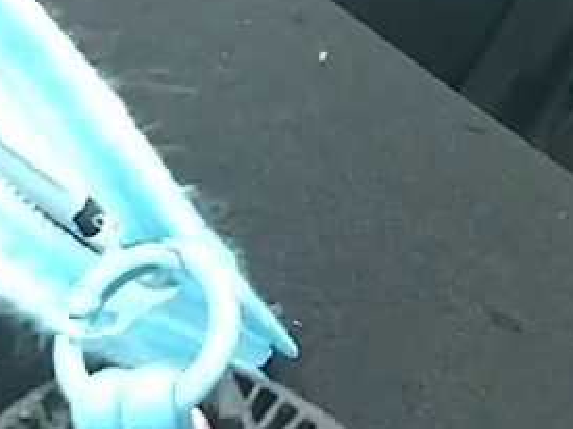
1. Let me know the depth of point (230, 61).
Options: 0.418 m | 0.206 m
0.418 m
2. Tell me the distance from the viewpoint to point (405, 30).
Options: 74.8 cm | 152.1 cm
74.8 cm
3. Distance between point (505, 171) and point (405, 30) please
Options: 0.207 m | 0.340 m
0.340 m
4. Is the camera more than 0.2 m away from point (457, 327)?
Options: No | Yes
Yes
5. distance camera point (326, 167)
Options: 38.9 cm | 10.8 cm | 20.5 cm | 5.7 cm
38.9 cm
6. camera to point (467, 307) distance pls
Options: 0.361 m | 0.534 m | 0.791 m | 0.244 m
0.361 m
